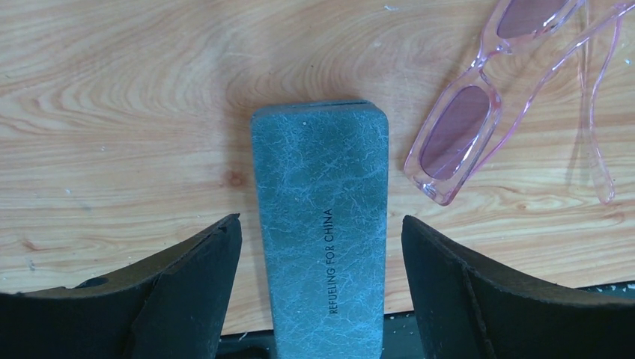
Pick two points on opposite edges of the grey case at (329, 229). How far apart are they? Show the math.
True size ≈ 6.5 cm
Endpoints: (260, 229), (386, 229)
Apparent size = 386 - 260 = 126 px
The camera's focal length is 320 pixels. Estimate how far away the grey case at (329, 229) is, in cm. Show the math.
Depth = focal length × true size / apparent size = 320 × 6.5 / 126 = 16.5 cm
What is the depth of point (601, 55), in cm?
18.3
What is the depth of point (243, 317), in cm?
22.6
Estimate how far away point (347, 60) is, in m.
0.173
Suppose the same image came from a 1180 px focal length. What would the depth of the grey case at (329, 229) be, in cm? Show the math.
Depth = focal length × true size / apparent size = 1180 × 6.5 / 126 = 60.9 cm
